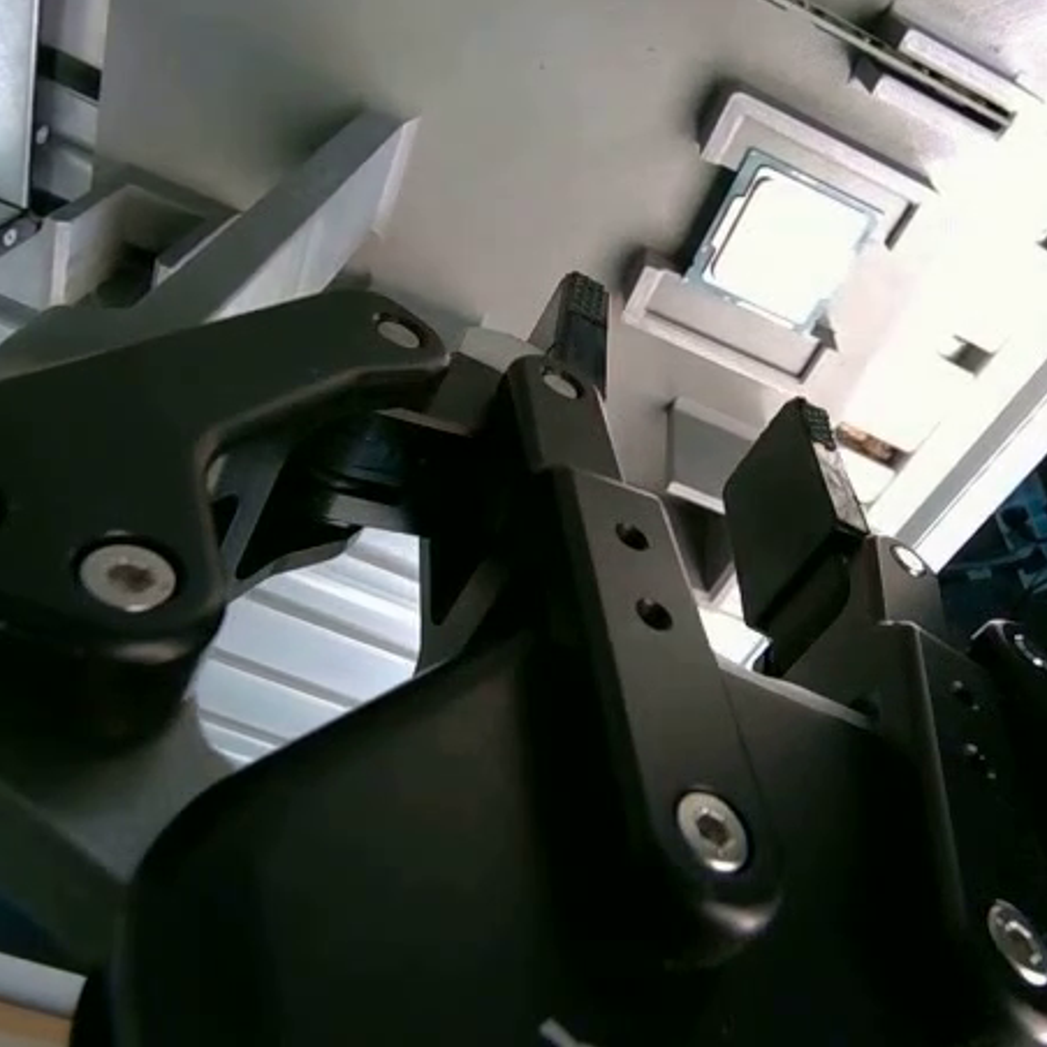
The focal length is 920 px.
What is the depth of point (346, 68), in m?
0.226
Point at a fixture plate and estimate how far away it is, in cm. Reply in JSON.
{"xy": [464, 77], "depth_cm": 22.5}
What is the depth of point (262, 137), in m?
0.237
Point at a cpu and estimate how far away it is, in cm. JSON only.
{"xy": [791, 242], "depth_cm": 23.2}
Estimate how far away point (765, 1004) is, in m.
0.066
